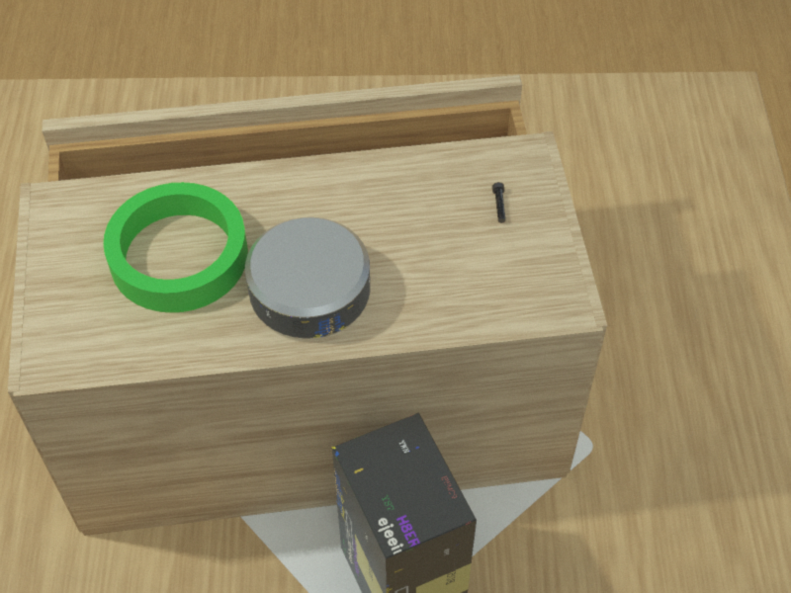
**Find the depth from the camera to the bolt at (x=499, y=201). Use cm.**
Approximately 88.8cm.

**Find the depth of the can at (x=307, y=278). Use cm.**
Approximately 81.4cm.

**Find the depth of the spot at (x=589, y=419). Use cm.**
Approximately 104.4cm.

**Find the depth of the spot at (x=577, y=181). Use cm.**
Approximately 120.1cm.

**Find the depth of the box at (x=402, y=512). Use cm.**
Approximately 80.6cm.

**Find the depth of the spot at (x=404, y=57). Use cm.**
Approximately 264.3cm.

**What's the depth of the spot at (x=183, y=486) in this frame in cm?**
It's 93.6cm away.

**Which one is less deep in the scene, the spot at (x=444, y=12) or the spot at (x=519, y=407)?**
It's the spot at (x=519, y=407).

